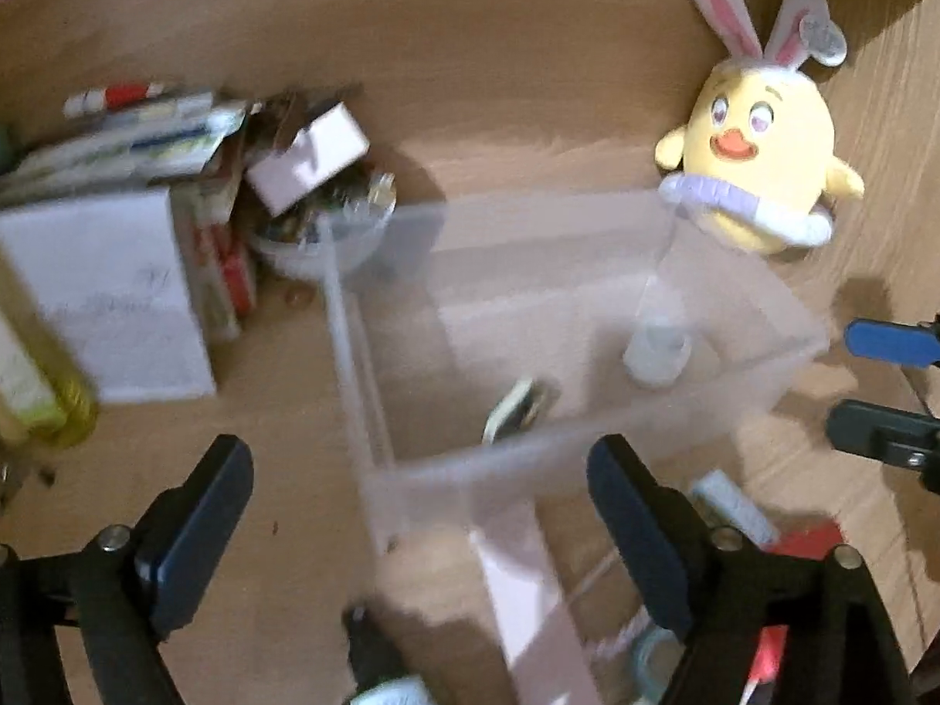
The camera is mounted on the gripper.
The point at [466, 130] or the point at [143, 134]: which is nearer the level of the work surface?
point at [466, 130]

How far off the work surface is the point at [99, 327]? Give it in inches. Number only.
2.4

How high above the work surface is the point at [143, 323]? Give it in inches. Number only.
2.3

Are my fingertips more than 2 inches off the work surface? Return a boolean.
True.

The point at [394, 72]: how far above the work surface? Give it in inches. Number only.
4.9

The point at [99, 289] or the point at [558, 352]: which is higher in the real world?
point at [99, 289]

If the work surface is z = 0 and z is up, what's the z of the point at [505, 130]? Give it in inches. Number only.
2.8

